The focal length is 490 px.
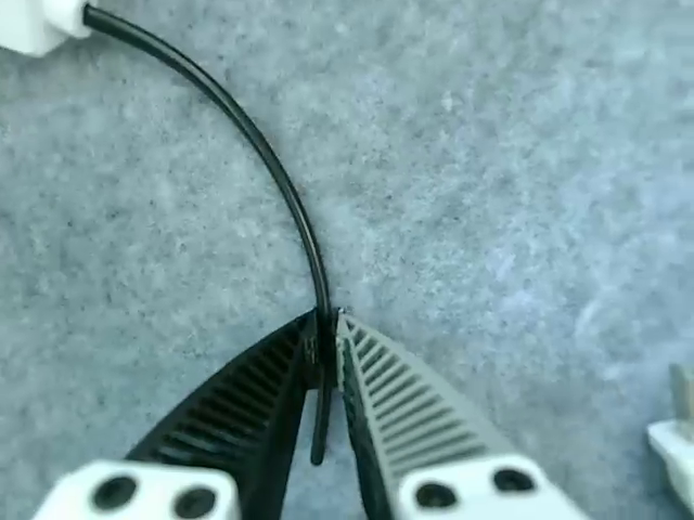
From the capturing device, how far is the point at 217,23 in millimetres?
132

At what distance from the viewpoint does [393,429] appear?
92mm

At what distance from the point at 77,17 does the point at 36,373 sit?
0.111 metres

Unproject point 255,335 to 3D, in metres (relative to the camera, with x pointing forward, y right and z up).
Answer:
(0.145, -0.027, -0.022)

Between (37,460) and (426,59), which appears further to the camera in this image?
(37,460)

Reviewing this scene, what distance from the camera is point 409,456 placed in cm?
8.5

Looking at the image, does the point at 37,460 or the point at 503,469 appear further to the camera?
the point at 37,460

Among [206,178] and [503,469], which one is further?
[206,178]

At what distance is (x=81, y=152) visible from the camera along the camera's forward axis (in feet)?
0.462

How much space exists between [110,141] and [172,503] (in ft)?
0.346

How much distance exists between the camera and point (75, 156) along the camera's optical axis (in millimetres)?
141

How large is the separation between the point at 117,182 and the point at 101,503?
0.095 metres

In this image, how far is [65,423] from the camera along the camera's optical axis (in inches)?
6.47

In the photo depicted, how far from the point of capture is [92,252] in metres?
0.148

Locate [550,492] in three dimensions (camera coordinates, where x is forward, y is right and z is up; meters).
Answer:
(0.074, 0.030, -0.035)

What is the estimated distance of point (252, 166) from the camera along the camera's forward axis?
13.4 centimetres

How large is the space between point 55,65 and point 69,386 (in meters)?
0.099

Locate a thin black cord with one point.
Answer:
[255, 142]
